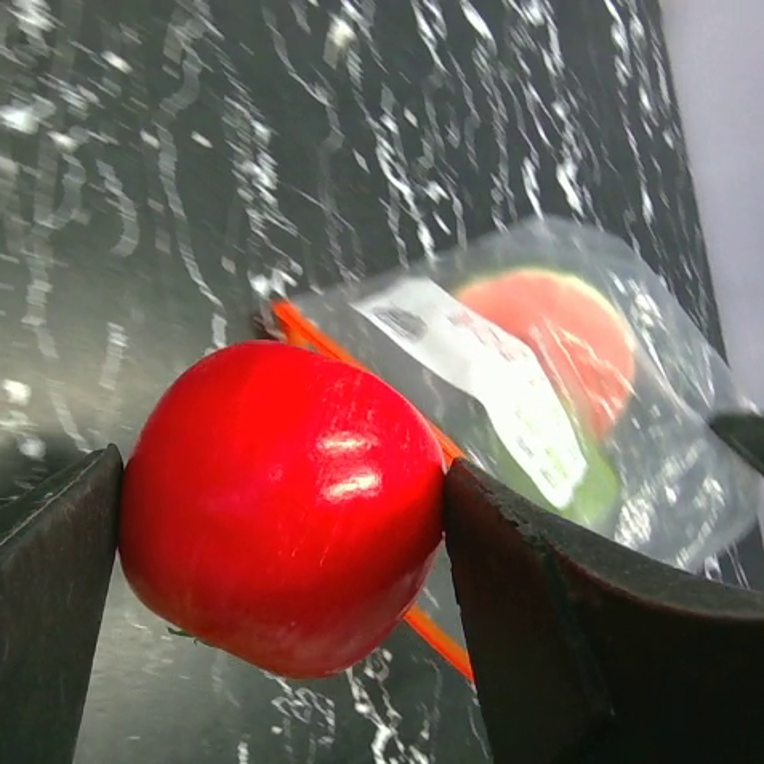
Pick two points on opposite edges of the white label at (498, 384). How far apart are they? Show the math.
Physical size: about 13.3 cm
Opposite edges: (395, 282), (585, 470)
Size in pixels = sqrt((585 - 395)^2 + (470 - 282)^2) = 267 px
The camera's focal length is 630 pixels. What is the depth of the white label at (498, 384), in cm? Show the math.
Distance from the camera = focal length * physical size / size in pixels = 630 * 13.3 / 267 = 31.4 cm
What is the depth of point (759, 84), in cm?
62.5
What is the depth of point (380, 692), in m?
0.317
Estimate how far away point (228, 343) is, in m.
0.290
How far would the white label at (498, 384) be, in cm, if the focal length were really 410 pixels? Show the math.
Distance from the camera = focal length * physical size / size in pixels = 410 * 13.3 / 267 = 20.4 cm
